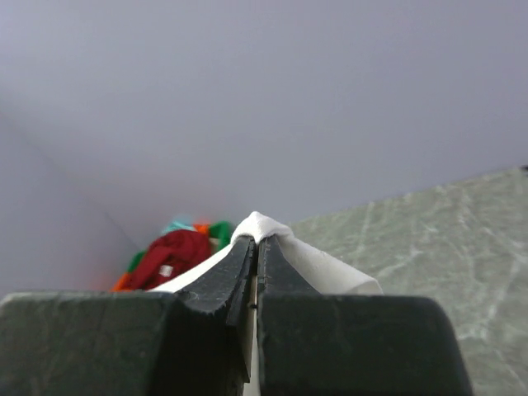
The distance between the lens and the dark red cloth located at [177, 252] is 86.7 cm.
